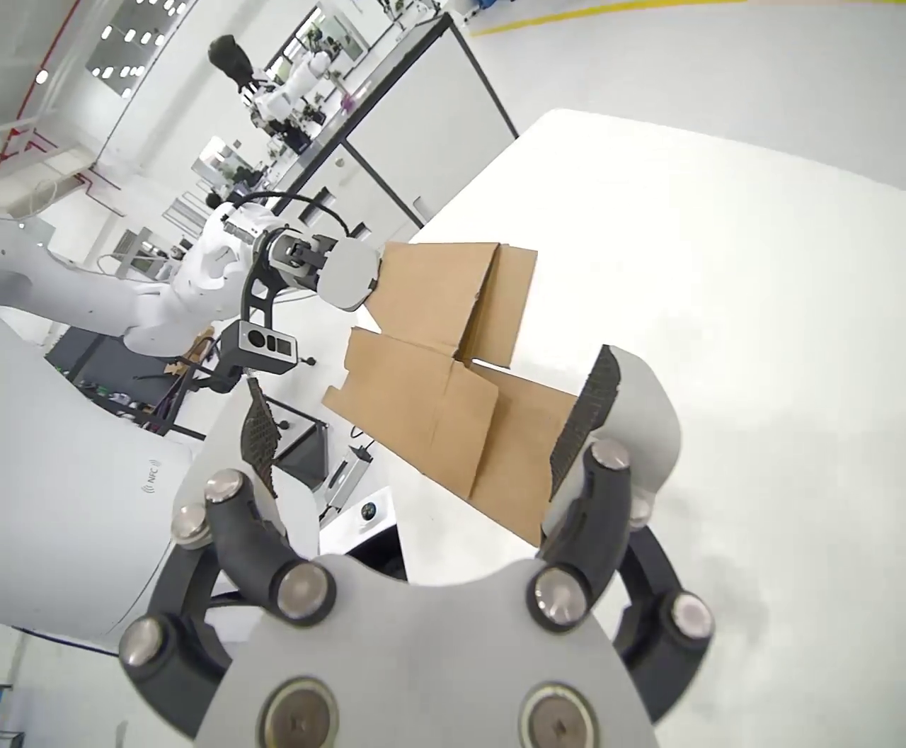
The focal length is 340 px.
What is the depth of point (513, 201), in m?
0.589
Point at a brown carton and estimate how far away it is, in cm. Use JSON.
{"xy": [479, 429], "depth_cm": 19.6}
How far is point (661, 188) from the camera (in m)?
0.388
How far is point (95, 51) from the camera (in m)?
3.807
